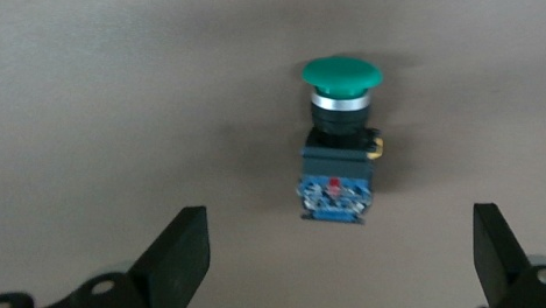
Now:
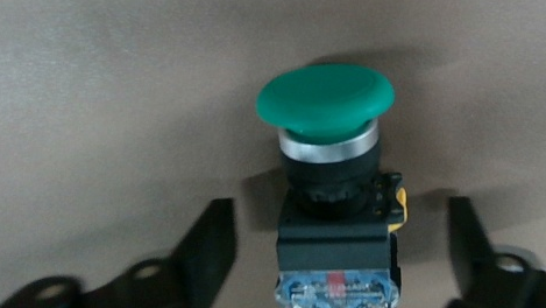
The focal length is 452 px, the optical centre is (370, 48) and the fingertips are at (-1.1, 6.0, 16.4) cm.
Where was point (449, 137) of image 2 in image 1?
[415, 111]
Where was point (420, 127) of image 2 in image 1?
[395, 103]
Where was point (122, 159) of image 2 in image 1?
[197, 106]
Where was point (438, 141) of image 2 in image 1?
[406, 113]
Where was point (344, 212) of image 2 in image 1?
[343, 143]
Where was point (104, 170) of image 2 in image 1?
[184, 112]
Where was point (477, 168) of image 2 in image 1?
[431, 131]
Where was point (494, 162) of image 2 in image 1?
[444, 128]
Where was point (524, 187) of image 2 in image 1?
[463, 145]
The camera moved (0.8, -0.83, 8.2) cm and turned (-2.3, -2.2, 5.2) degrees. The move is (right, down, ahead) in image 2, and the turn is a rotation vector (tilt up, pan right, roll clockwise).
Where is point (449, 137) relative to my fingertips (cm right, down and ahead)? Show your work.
In image 1: (415, 111)
Lens distortion: small
With the camera's turn undone = (415, 111) rotated by (2.3, 2.2, -5.2) degrees = (437, 88)
Disparity in y = 88 − 137 = -49 px
Pixels from centre = 88 − 48 = 40 px
Depth = (focal length × move down − pixels from centre × move ahead) ÷ disparity = (452 × (-0.83) − 40 × 8.2) ÷ (-49) = (-375.16 − 328) ÷ (-49) = -703.16 ÷ (-49) = 14.4 cm
Right of the camera = (x − centre x) × depth ÷ focal length = (449 − 370) × 14.4 ÷ 452 = 2.5 cm
Down from the camera = (y − centre y) × depth ÷ focal length = (137 − 48) × 14.4 ÷ 452 = 2.8 cm
From the fingertips = (right, down, depth) − fingertips = (2.5, 2.8, 14.4) − (-1.1, 6.0, 16.4) = (3.6, -3.2, -2.0) cm
Would closing now pinch that exact spot? no
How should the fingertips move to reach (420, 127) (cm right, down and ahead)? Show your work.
In image 1: (395, 103)
Lens distortion: small
With the camera's turn undone = (395, 103) rotated by (2.3, 2.2, -5.2) degrees = (416, 82)
Disparity in y = 82 − 127 = -45 px
Pixels from centre = 82 − 48 = 34 px
Depth = (focal length × move down − pixels from centre × move ahead) ÷ disparity = (452 × (-0.83) − 34 × 8.2) ÷ (-45) = (-375.16 − 278.8) ÷ (-45) = -653.96 ÷ (-45) = 14.5 cm
Right of the camera = (x − centre x) × depth ÷ focal length = (420 − 370) × 14.5 ÷ 452 = 1.6 cm
Down from the camera = (y − centre y) × depth ÷ focal length = (127 − 48) × 14.5 ÷ 452 = 2.5 cm
From the fingertips = (right, down, depth) − fingertips = (1.6, 2.5, 14.5) − (-1.1, 6.0, 16.4) = (2.7, -3.5, -1.9) cm
Would closing now pinch that exact spot? no
